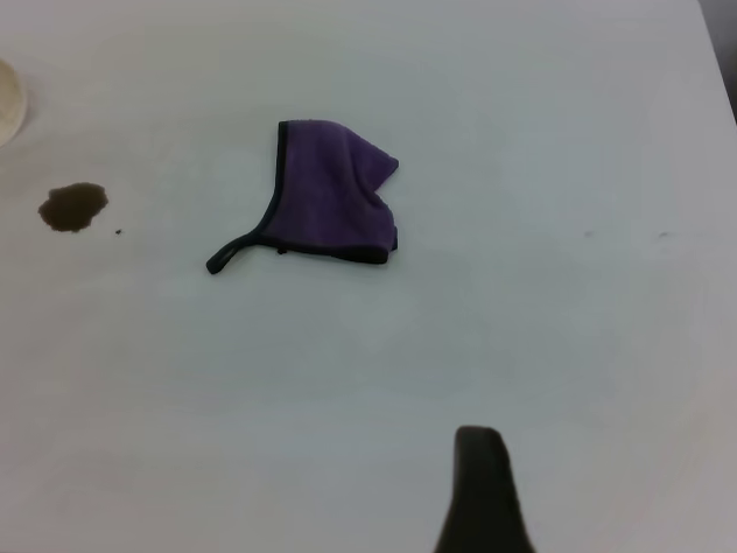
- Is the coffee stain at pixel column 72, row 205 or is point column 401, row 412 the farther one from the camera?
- The coffee stain at pixel column 72, row 205 is farther.
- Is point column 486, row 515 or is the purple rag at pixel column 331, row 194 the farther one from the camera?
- The purple rag at pixel column 331, row 194 is farther.
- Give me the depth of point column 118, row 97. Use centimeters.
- 64.8 centimeters, roughly.
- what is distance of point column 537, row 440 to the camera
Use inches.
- Approximately 19.0 inches.
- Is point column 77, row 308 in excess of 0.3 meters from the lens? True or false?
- true
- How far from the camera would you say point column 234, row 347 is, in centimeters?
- Close to 51.7 centimeters.
